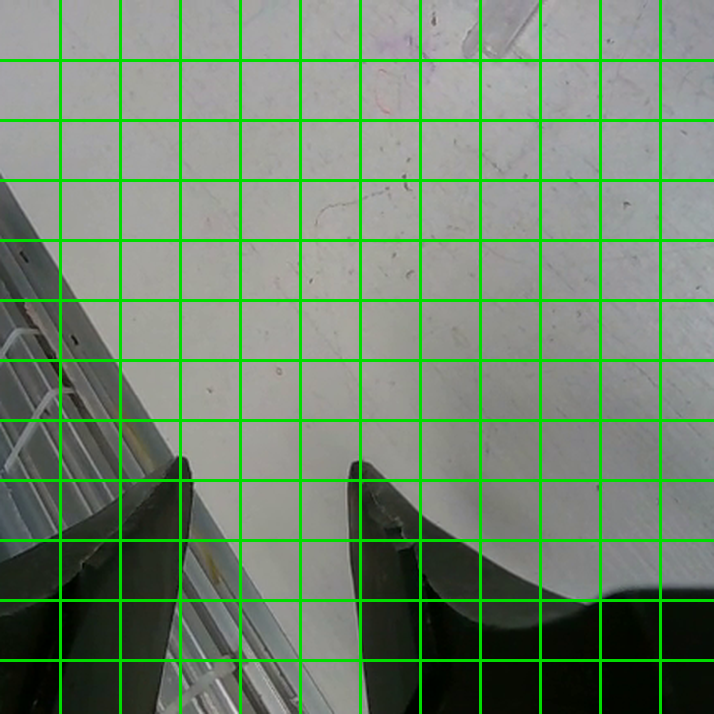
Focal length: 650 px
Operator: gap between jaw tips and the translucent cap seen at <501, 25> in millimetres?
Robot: approx 174 mm
